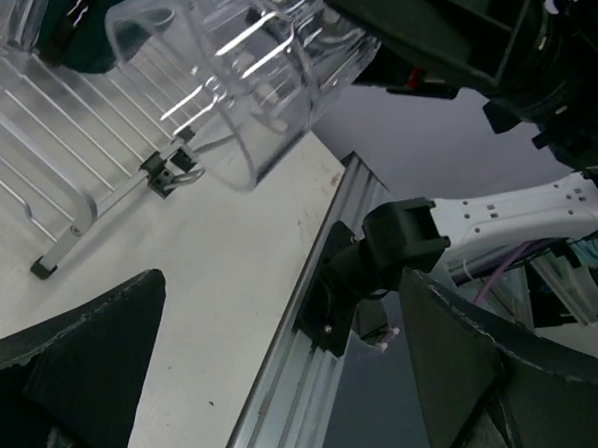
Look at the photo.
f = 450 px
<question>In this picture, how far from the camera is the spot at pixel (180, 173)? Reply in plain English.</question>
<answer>0.387m from the camera.</answer>
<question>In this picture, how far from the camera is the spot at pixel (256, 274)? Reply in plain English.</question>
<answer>0.486m from the camera.</answer>
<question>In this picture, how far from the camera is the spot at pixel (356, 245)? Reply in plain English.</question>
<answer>0.522m from the camera.</answer>
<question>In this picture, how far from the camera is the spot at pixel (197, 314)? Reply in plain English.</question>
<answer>0.408m from the camera.</answer>
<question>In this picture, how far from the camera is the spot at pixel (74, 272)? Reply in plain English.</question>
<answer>0.347m from the camera.</answer>
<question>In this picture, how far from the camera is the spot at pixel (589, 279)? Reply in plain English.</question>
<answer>1.387m from the camera.</answer>
